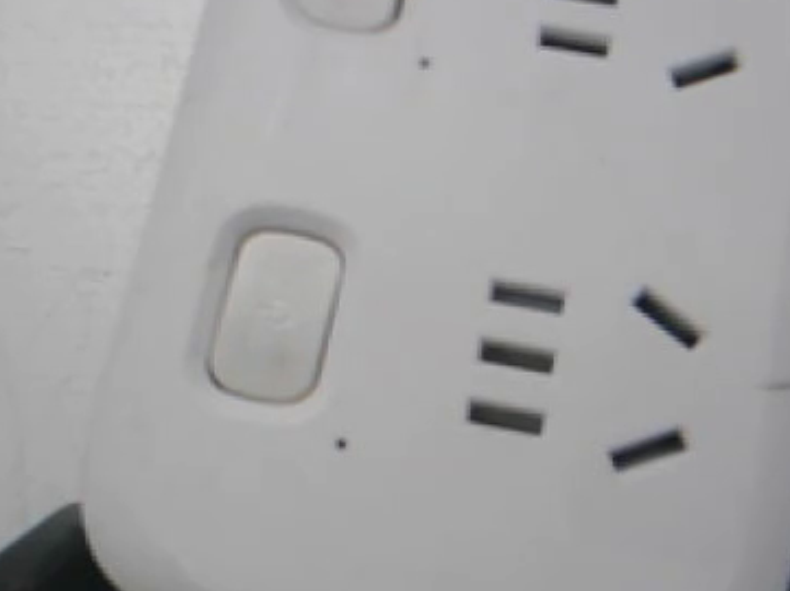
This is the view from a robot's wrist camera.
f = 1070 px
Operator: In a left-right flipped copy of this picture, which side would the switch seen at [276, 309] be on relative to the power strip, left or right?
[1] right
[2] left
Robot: 1
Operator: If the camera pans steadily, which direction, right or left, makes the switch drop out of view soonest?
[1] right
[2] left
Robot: 1
